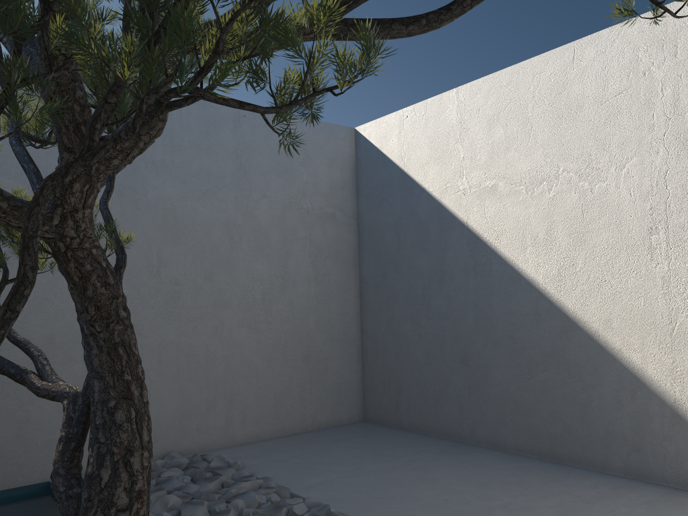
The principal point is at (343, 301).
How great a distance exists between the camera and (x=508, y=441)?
14.1 ft

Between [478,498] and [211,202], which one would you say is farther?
[211,202]

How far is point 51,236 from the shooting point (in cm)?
130

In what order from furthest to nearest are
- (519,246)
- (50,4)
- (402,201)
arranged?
(402,201)
(519,246)
(50,4)

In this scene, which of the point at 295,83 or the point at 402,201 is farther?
the point at 402,201

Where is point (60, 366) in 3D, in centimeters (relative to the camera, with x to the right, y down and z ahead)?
(-189, 44, 398)

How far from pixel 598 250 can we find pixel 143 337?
317 cm

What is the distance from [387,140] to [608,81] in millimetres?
2014

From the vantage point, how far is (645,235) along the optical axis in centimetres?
350

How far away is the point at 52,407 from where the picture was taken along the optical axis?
3939 millimetres

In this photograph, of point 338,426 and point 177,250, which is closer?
point 177,250

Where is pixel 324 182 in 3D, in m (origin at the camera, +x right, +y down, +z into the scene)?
(-0.18, -1.07, 5.36)

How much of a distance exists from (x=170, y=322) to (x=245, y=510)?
5.81 feet

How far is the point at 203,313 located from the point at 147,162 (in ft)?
3.91

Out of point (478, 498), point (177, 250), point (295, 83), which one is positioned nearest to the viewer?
point (295, 83)

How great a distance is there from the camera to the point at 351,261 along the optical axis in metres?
5.53

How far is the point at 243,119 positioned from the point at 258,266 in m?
1.20

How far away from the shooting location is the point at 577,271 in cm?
384

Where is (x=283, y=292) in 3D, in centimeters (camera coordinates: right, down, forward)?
(-52, -7, 506)

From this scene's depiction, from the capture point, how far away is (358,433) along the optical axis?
5.05 m

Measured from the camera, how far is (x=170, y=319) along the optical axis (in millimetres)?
4454

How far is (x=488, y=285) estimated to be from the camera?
4.41 meters

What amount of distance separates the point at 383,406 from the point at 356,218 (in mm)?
1757
